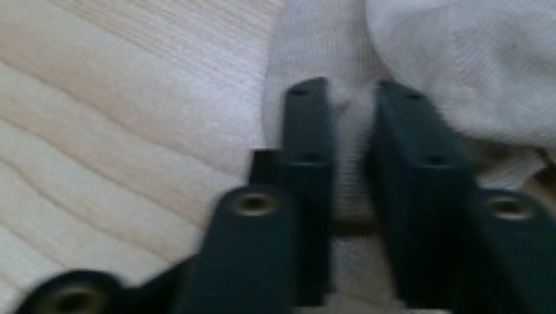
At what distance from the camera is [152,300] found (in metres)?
0.06

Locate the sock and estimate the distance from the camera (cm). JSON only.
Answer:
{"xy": [542, 1], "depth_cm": 9.0}

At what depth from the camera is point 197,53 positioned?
12.6 centimetres

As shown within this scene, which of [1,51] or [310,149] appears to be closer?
[310,149]

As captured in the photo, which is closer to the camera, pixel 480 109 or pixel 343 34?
pixel 480 109

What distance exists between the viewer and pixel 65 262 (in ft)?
0.36

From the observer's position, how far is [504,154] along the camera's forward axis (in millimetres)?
91

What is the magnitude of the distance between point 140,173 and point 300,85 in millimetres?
43

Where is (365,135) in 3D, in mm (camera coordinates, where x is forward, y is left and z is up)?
(92, -16, 4)

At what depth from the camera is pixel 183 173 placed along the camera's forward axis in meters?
0.11

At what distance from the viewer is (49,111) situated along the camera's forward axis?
12.2 cm

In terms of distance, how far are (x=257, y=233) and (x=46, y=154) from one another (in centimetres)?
7.3

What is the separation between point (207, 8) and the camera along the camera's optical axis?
0.13 metres

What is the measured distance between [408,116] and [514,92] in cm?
1.8

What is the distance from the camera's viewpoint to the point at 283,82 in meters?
0.11

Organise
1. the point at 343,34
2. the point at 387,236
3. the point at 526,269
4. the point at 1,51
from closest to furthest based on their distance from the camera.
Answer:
the point at 526,269
the point at 387,236
the point at 343,34
the point at 1,51

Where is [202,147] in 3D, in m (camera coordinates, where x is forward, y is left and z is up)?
(0.116, 0.016, 0.002)

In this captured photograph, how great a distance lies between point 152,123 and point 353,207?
2.06 inches
